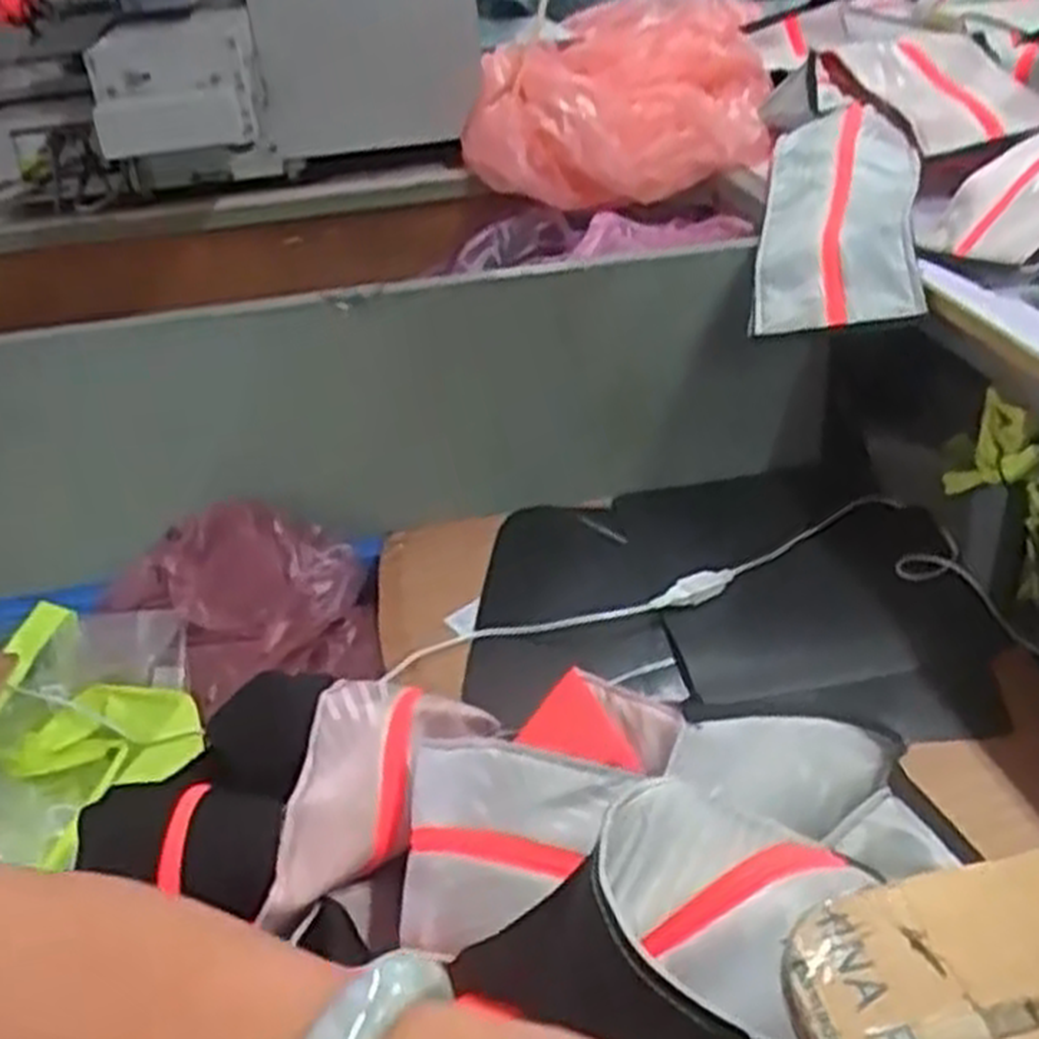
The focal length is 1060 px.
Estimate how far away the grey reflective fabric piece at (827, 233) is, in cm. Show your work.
Edges: (853, 102), (852, 325)
Actual span ≈ 20.7 cm
Span in the image = sqrt((853 - 852)^2 + (325 - 102)^2) = 223 px
Depth = focal length * actual span / span in the image = 1060 * 20.7 / 223 = 98.4 cm
